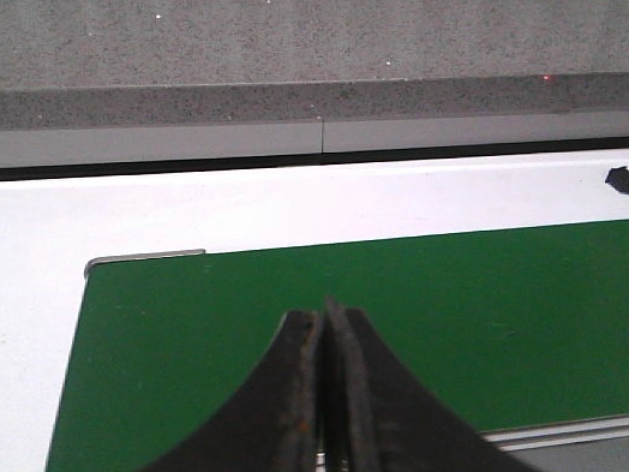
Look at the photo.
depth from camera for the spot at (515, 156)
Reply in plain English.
The depth is 61.3 centimetres.
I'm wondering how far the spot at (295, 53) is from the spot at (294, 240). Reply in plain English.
They're about 19.1 centimetres apart.
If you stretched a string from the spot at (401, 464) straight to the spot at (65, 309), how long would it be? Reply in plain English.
Roughly 44.4 centimetres.
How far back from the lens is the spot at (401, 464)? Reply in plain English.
It's 6.3 centimetres away.
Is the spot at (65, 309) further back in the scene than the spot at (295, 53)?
No
